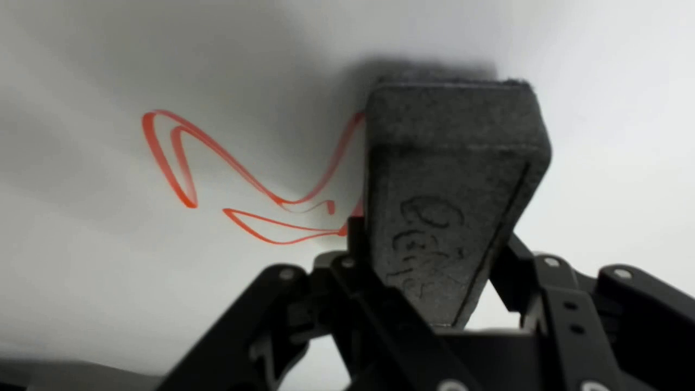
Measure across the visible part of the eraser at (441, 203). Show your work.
Real size ≈ 4.7 cm
Opposite edges: (364, 203), (527, 205)
Apparent size = √((527 - 364)² + (205 - 203)²) = 163 px
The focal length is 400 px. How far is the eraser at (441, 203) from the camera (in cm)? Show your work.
Depth = focal length · real size / apparent size = 400 · 4.7 / 163 = 11.5 cm
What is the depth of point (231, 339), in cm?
9.0
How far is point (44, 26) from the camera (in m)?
0.130
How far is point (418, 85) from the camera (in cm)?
11.6
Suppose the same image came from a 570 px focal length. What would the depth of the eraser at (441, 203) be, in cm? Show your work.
Depth = focal length · real size / apparent size = 570 · 4.7 / 163 = 16.4 cm
